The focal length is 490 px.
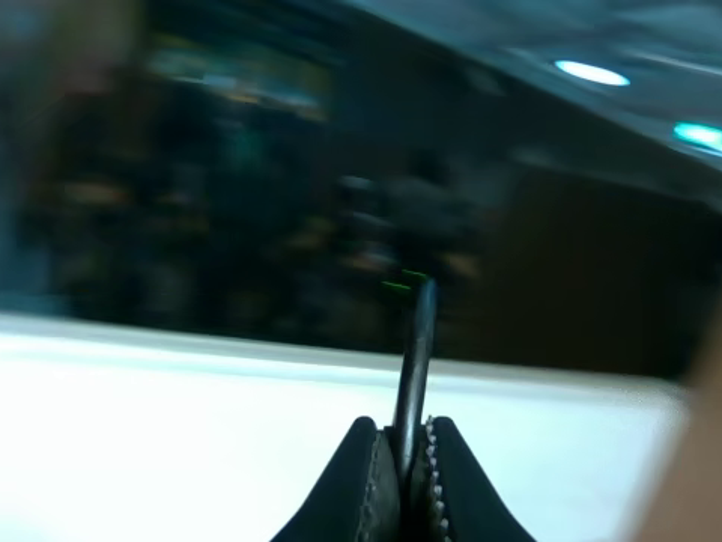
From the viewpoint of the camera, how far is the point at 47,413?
56.5cm

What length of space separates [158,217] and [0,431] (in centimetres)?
28.4

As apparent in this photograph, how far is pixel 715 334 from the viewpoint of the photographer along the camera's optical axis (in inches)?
36.17

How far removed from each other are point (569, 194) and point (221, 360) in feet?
1.939

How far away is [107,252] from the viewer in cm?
62.0

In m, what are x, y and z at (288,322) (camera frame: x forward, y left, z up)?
(0.708, 0.102, -0.074)

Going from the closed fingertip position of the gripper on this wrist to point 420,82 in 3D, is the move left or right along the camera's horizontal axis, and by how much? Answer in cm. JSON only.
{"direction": "right", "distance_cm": 7.5}

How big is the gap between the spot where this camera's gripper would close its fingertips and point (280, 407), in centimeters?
58.5

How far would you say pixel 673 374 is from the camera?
0.968 metres

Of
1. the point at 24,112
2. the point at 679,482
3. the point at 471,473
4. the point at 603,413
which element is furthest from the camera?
the point at 679,482

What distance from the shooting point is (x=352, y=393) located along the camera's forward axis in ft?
2.228

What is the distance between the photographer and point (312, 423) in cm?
67.4

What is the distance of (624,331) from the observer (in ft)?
2.947

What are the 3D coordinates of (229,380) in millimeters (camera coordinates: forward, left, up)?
(618, 160, -134)

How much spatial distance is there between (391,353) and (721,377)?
678 mm

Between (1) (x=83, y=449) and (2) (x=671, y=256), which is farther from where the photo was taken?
(2) (x=671, y=256)

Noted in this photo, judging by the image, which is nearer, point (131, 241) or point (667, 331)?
point (131, 241)

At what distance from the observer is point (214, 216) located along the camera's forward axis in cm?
64.6

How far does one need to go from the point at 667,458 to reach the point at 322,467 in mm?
746

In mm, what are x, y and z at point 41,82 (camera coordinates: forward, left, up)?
(563, 347, 206)

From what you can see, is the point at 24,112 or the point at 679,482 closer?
the point at 24,112

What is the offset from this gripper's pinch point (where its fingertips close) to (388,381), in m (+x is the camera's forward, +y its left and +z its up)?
(0.597, -0.033, -0.123)

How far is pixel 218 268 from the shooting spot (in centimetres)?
66.3

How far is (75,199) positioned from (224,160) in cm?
17.4

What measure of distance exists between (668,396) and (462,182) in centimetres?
63.2

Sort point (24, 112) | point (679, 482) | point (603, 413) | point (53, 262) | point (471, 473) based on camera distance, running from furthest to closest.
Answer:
point (679, 482) → point (603, 413) → point (53, 262) → point (24, 112) → point (471, 473)

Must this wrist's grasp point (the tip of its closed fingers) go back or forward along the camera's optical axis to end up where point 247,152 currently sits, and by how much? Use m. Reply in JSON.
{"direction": "forward", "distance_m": 0.542}
